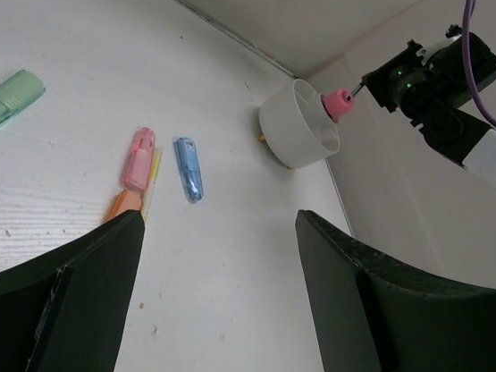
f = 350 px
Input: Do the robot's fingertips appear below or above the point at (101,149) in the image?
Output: below
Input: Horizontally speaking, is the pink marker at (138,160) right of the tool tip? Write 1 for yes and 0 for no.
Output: 0
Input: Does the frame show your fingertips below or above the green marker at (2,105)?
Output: below
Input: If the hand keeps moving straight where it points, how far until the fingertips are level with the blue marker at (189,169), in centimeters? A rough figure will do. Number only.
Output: 20
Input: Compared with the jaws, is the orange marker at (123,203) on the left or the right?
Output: left
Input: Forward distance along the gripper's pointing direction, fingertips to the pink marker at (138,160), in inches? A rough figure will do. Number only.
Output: 7
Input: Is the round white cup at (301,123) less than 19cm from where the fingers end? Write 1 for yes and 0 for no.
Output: 0
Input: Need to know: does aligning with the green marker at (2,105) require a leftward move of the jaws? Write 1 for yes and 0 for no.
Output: 1
